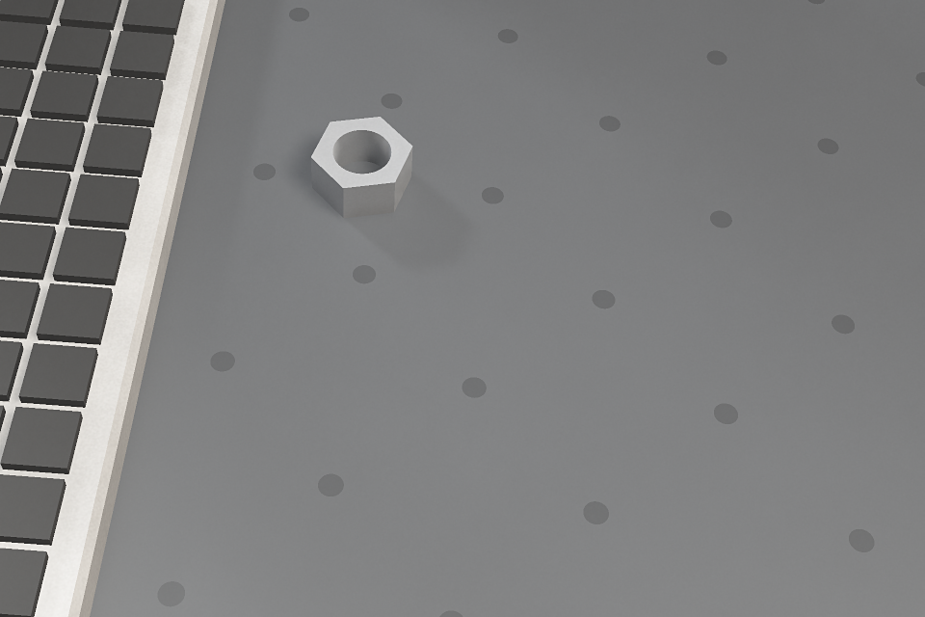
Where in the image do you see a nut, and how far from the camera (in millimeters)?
[365, 147], 429 millimeters

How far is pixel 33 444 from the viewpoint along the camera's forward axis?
13.84 inches

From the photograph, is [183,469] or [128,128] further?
[128,128]

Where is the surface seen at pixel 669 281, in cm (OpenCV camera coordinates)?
(5.9, -0.8, 41.4)

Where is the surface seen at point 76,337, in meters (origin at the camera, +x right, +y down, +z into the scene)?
(-0.099, 0.007, 0.371)

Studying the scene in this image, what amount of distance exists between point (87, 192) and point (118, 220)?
1.4 centimetres

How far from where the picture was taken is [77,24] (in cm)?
43.9

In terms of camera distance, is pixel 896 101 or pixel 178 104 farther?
pixel 896 101

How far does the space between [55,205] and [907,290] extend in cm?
24.0

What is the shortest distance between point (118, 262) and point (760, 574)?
0.18 m

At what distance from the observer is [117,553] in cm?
35.5

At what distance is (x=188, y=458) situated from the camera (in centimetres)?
37.2

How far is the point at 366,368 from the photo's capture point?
391 millimetres

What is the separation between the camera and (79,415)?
35.7 cm

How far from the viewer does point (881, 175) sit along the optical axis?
44.3 cm

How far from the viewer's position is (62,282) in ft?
1.26

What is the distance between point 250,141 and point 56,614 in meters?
0.16

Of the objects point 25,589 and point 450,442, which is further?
point 450,442
